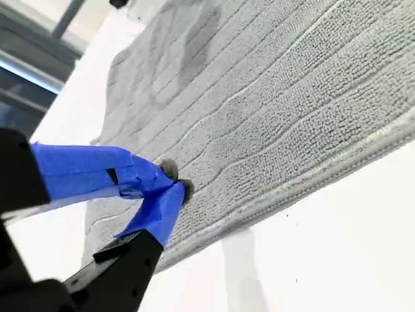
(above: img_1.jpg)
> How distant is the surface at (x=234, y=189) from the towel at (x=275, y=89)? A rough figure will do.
About 0.05 meters.
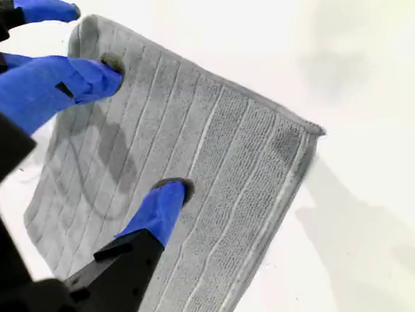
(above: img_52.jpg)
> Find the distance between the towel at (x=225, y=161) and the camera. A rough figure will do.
About 0.22 meters.
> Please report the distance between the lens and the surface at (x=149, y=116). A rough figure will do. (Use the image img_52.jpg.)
About 0.27 meters.
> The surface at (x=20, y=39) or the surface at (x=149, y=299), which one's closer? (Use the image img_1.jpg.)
The surface at (x=149, y=299).
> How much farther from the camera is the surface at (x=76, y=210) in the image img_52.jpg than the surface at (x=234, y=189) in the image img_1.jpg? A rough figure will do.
0.18 meters.
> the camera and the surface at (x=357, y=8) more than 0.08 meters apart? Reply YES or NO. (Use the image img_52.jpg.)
YES.
